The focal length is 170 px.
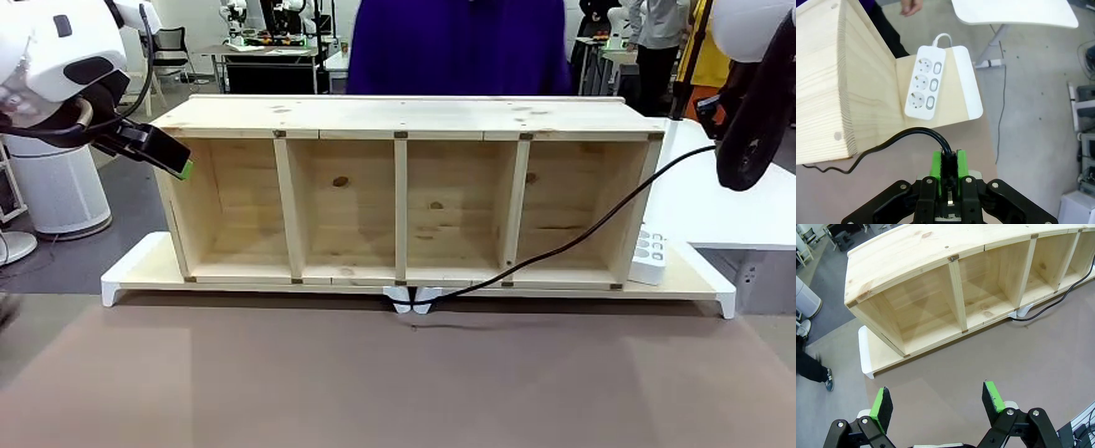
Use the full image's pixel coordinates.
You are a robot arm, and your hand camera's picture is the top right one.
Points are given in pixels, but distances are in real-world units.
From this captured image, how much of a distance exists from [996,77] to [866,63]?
135.7 cm

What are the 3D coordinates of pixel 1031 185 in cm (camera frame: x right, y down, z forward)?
(82.4, 66.4, 138.7)

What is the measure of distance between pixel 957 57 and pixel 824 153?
1.270ft

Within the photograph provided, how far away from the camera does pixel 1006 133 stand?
140.3 centimetres

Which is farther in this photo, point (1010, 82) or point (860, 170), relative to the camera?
point (1010, 82)

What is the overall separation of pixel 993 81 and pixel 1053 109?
679 millimetres

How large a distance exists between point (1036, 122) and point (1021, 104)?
22.0 cm

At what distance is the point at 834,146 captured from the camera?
12.5 cm

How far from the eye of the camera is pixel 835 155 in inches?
4.93

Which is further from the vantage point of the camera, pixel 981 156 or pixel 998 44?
pixel 998 44

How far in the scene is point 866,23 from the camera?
21.6cm

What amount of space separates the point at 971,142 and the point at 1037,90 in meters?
1.287

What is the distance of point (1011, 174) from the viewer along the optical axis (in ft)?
4.547

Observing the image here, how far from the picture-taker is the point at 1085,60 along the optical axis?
1486mm

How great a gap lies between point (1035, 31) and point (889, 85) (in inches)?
68.82

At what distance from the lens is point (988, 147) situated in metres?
0.476

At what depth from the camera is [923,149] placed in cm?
46.6

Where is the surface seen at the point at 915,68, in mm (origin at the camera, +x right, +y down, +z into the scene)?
(-72, -116, 393)

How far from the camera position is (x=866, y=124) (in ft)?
0.596

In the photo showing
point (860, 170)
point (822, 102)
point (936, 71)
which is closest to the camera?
point (822, 102)

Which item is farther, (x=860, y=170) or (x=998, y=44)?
(x=998, y=44)

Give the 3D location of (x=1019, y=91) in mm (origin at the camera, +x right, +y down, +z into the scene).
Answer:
(666, -225, 1422)

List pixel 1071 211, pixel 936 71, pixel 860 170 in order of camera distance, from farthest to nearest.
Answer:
pixel 1071 211 → pixel 860 170 → pixel 936 71
